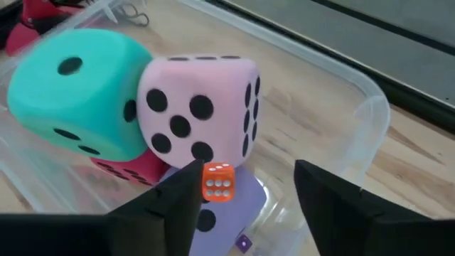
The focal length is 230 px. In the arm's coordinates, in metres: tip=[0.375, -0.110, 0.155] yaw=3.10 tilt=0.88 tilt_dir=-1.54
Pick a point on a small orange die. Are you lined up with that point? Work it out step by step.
Small orange die: at (218, 175)
Spot straight below the gripper: (249, 205)
Error right in the picture ~ -0.015 m
Error up in the picture ~ -0.004 m
Picture right, in the arm's axes = (cos(yaw), sin(yaw)) = (cos(3.10), sin(3.10)) = (-0.999, 0.042)
Picture up, in the arm's axes = (-sin(yaw), cos(yaw)) = (-0.042, -0.999)
Move = error right * picture right + error up * picture up = -0.015 * (-0.999, 0.042) + (-0.004) * (-0.042, -0.999) = (0.015, 0.003) m
Goal = tip + move = (0.375, -0.110) + (0.015, 0.003) = (0.390, -0.107) m
Distance to move = sqrt(0.015**2 + 0.003**2) = 0.015 m
Lined up (within 0.02 m)? 0.015 < 0.02, so yes
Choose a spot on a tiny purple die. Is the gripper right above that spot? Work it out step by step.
Tiny purple die: at (244, 244)
Spot straight below the gripper: (249, 205)
Error right in the picture ~ -0.006 m
Error up in the picture ~ -0.024 m
Picture right, in the arm's axes = (cos(yaw), sin(yaw)) = (cos(3.10), sin(3.10)) = (-0.999, 0.042)
Picture up, in the arm's axes = (-sin(yaw), cos(yaw)) = (-0.042, -0.999)
Move = error right * picture right + error up * picture up = -0.006 * (-0.999, 0.042) + (-0.024) * (-0.042, -0.999) = (0.007, 0.024) m
Goal = tip + move = (0.375, -0.110) + (0.007, 0.024) = (0.382, -0.086) m
Distance to move = sqrt(0.007**2 + 0.024**2) = 0.025 m
Lined up (within 0.02 m)? 0.025 >= 0.02, so no
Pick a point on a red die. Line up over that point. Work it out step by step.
Red die: at (143, 171)
Spot straight below the gripper: (249, 205)
Error right in the picture ~ -0.099 m
Error up in the picture ~ 0.035 m
Picture right, in the arm's axes = (cos(yaw), sin(yaw)) = (cos(3.10), sin(3.10)) = (-0.999, 0.042)
Picture up, in the arm's axes = (-sin(yaw), cos(yaw)) = (-0.042, -0.999)
Move = error right * picture right + error up * picture up = -0.099 * (-0.999, 0.042) + 0.035 * (-0.042, -0.999) = (0.097, -0.039) m
Goal = tip + move = (0.375, -0.110) + (0.097, -0.039) = (0.472, -0.149) m
Distance to move = sqrt(0.097**2 + (-0.039)**2) = 0.105 m
Already lined up (within 0.02 m)? 0.105 >= 0.02, so no
